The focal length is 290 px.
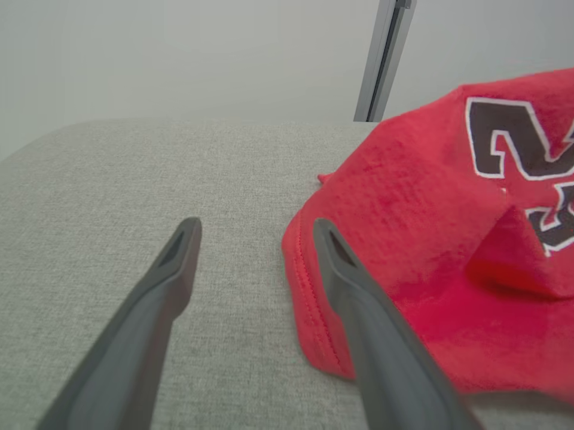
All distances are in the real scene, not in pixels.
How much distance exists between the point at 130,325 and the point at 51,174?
28.2cm

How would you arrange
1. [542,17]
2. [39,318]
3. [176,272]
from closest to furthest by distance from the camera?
1. [176,272]
2. [39,318]
3. [542,17]

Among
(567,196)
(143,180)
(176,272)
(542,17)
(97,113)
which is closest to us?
(176,272)

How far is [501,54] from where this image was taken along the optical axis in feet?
1.927

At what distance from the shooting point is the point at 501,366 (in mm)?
135

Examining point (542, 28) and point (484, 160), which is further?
point (542, 28)

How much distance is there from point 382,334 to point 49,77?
2.729 feet

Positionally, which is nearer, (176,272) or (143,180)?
(176,272)

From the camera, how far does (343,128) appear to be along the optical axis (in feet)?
1.211

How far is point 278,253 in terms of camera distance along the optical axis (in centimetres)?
18.9

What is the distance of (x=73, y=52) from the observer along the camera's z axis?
563 millimetres

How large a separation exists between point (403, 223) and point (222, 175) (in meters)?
0.168

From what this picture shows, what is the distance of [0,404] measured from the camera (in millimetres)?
118

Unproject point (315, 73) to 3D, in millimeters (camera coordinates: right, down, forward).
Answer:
(61, -297, 606)

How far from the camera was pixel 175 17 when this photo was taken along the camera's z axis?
0.529m

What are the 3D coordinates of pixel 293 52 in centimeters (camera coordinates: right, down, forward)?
(1.5, -32.8, 57.8)

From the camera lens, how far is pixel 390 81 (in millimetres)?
628

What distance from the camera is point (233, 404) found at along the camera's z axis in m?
0.128

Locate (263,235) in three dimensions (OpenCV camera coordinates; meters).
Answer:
(-0.016, 0.014, 0.201)

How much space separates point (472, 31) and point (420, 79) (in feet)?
0.383

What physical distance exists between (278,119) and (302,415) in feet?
2.055

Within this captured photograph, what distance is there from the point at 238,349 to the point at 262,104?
0.594m

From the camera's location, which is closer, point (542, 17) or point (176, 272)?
point (176, 272)
